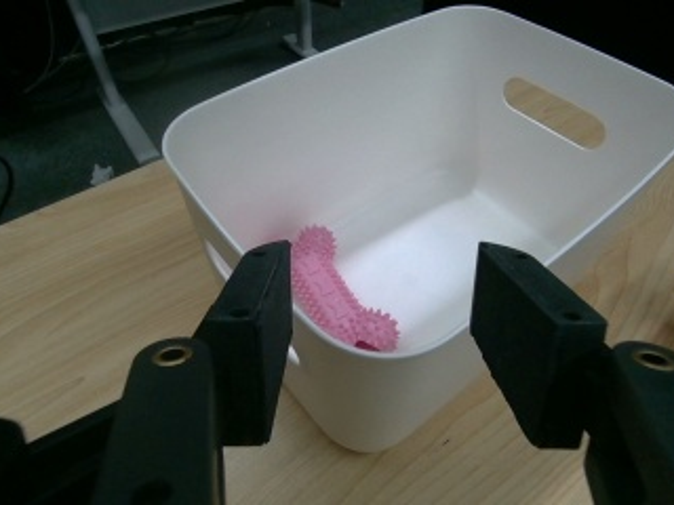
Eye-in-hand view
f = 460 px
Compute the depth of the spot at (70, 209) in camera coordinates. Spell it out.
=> Thirty-nine centimetres.
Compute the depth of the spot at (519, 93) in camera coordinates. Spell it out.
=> Fifty-two centimetres.
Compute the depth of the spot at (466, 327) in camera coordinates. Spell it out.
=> Sixteen centimetres.
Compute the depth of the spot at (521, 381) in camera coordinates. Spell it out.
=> Eight centimetres.
